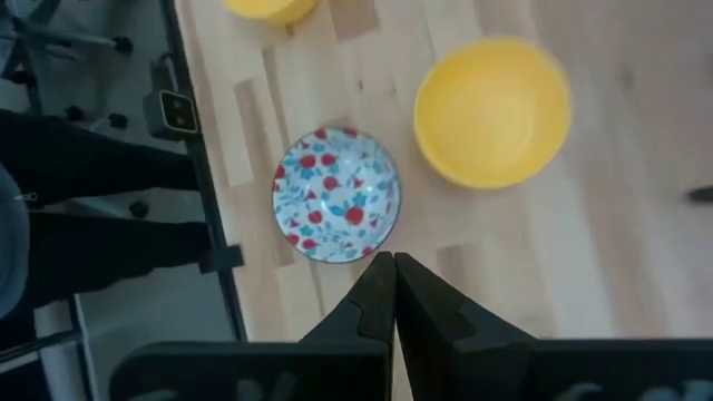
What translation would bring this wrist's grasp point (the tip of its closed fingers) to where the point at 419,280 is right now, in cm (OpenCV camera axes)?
(0.4, 0.0, -2.4)

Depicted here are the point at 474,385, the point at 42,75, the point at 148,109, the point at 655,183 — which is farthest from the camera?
the point at 42,75

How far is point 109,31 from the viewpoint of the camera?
4.887ft

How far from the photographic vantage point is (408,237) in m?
0.359

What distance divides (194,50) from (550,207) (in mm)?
423

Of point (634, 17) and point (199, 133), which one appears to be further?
point (199, 133)

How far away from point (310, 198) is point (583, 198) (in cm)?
25.1

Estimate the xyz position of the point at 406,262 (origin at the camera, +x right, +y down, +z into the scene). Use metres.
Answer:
(0.013, 0.016, 0.098)

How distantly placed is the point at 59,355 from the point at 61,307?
0.685 ft

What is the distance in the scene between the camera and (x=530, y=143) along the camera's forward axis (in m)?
0.314

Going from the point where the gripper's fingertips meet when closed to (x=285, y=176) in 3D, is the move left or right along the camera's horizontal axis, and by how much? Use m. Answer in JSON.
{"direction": "left", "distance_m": 0.079}

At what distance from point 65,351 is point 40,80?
1.226 meters

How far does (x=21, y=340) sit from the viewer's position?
1.546 meters

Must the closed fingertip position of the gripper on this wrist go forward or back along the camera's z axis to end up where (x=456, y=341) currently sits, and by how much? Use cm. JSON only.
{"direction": "back", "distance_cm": 5.1}

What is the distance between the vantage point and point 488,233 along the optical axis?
338 mm

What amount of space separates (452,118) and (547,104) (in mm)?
79

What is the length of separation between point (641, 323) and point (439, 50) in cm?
30.0

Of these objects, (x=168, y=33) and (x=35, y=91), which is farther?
(x=35, y=91)

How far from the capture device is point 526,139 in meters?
0.318

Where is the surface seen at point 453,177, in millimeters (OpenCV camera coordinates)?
(79, -21, 297)

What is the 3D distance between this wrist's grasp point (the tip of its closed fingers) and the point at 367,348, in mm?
74

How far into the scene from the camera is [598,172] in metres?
0.311

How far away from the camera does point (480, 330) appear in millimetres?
61

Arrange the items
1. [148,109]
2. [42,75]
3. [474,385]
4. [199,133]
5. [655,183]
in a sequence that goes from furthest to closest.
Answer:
[42,75], [199,133], [148,109], [655,183], [474,385]

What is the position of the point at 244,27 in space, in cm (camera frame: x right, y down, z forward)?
(-12.8, -19.9, 40.5)

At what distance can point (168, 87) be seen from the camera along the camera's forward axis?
1.324 ft

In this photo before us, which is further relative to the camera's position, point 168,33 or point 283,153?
point 168,33
